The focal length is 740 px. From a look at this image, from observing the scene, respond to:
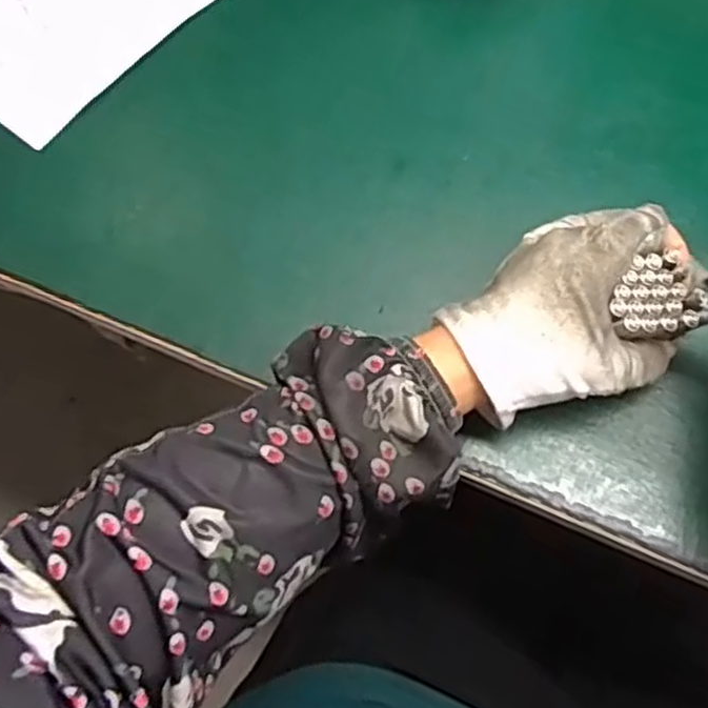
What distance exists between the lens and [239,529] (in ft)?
0.979

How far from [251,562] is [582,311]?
0.522ft

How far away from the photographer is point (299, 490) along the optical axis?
0.302 metres

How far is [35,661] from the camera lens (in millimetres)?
276

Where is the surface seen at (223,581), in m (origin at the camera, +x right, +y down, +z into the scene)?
(-0.043, 0.078, 0.302)

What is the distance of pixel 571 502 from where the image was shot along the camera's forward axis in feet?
1.101

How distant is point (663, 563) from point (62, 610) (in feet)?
0.753

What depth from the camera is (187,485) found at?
0.300m

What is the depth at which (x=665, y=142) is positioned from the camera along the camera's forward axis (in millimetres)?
384

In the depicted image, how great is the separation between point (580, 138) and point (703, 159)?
70mm

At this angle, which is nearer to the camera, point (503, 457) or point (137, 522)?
point (137, 522)

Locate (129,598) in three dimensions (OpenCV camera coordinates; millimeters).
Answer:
(-74, 80, 298)

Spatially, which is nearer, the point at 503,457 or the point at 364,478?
the point at 364,478

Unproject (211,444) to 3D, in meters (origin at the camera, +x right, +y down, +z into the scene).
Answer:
(-0.050, 0.031, 0.306)

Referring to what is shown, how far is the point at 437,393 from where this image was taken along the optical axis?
12.15 inches

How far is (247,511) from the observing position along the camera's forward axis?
0.983 feet

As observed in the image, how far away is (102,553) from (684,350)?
0.257 meters

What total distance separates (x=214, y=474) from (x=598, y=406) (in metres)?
0.173

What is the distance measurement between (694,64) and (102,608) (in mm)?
395

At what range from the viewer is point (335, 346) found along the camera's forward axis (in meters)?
0.324
